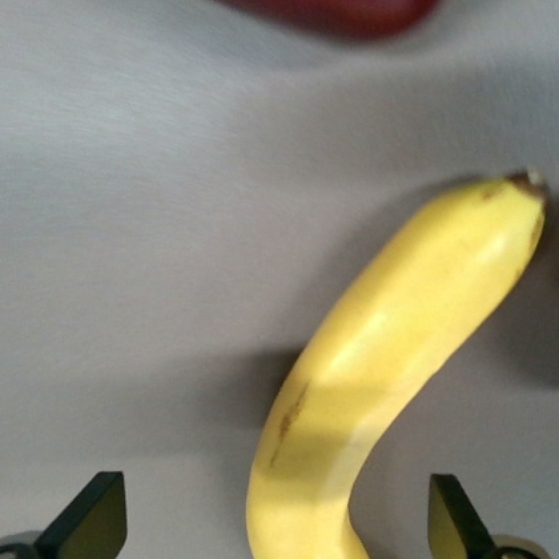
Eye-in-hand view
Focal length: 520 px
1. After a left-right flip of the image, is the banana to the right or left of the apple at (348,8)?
left
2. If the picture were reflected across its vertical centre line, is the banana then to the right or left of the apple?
left
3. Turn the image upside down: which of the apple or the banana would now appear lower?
the apple
